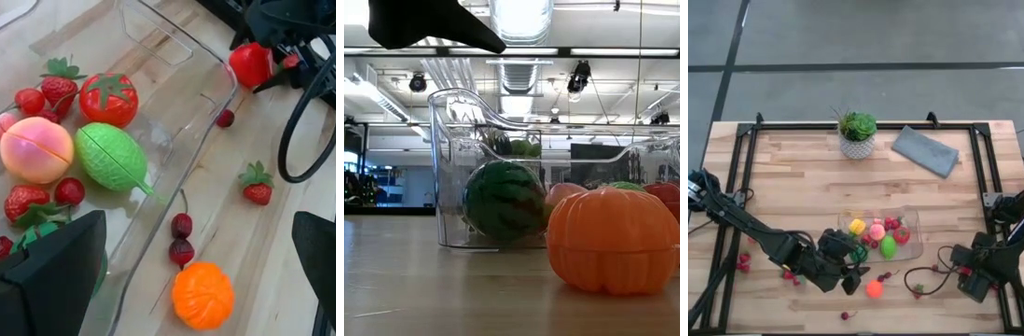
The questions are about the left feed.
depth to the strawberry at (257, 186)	322 millimetres
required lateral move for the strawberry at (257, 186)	right
